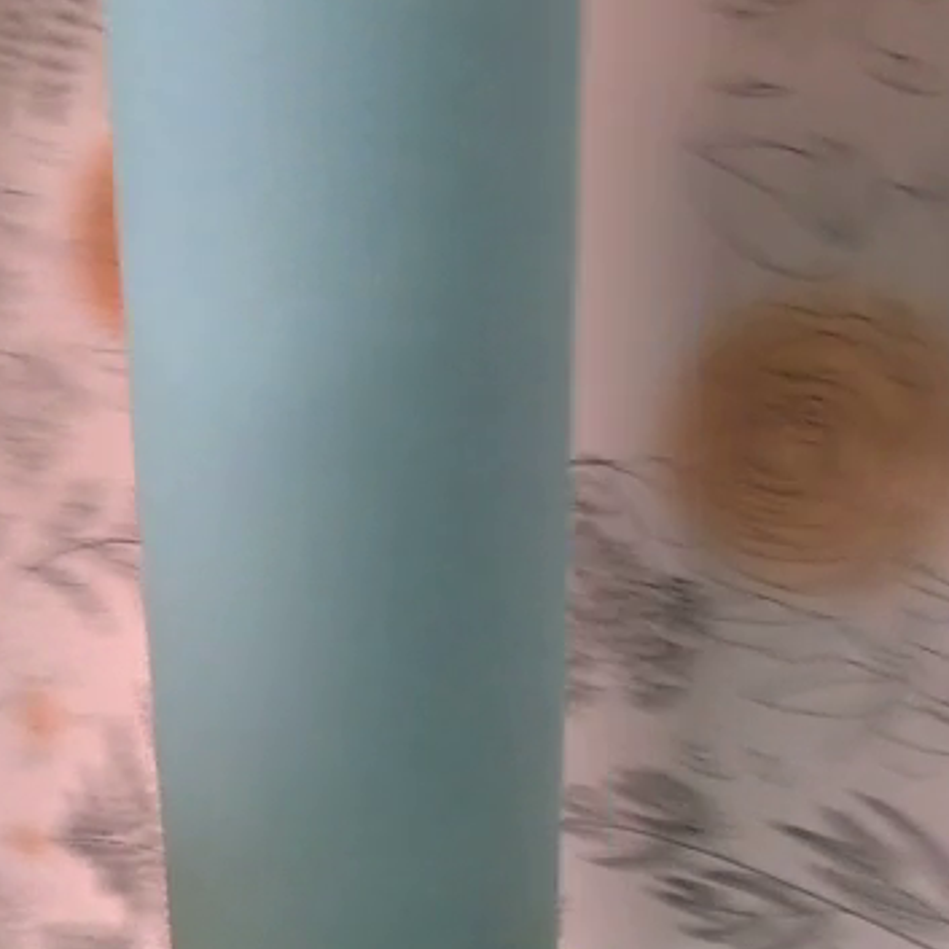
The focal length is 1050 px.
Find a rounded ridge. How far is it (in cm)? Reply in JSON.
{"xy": [350, 493], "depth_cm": 5.3}
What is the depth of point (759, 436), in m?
0.147
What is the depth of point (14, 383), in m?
0.262
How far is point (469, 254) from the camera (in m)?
0.052
